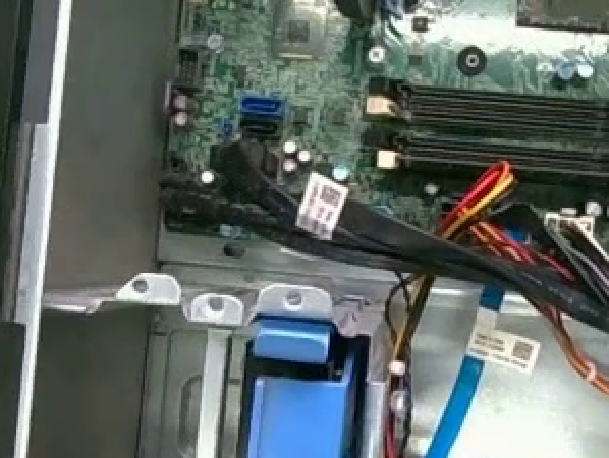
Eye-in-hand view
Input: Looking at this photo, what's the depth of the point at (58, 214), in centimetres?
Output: 19.3 centimetres
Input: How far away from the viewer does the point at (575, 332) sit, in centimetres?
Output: 32.3 centimetres
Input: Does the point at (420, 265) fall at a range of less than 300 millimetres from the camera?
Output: Yes
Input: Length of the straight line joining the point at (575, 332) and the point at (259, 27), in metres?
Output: 0.180 metres
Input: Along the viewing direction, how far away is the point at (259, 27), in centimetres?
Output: 33.3 centimetres
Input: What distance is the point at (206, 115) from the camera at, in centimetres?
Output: 33.4 centimetres
